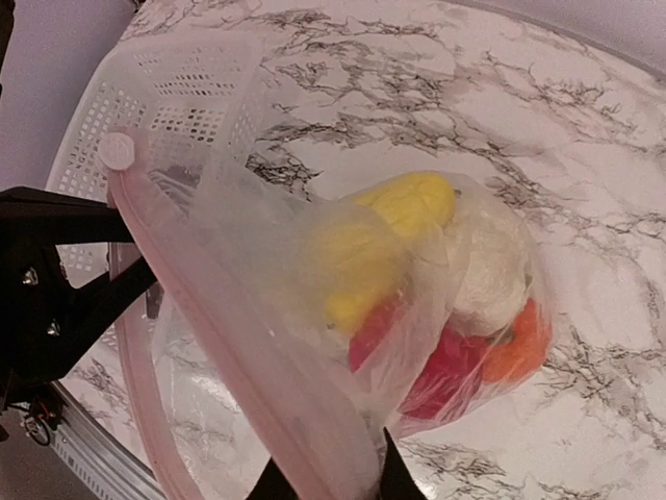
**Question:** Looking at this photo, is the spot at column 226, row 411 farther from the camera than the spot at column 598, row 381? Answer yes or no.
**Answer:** Yes

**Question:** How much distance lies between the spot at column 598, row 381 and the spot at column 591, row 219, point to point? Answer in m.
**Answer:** 0.160 m

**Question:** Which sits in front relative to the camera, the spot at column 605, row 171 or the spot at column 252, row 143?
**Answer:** The spot at column 605, row 171

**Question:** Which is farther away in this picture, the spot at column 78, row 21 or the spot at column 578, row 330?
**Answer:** The spot at column 78, row 21

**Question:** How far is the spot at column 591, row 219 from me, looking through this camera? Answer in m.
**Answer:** 0.287 m

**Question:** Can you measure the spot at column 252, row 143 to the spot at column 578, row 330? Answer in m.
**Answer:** 0.397 m

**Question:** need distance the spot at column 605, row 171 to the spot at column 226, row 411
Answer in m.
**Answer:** 0.481 m

